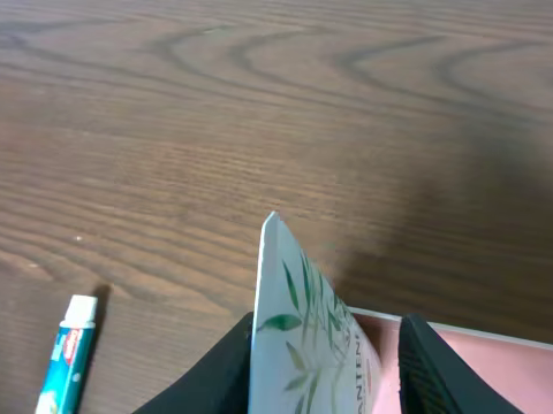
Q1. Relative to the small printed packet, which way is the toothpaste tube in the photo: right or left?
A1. Left.

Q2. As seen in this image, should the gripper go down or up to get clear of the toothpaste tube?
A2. Up.

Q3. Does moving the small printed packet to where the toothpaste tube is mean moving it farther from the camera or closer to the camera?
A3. Farther.

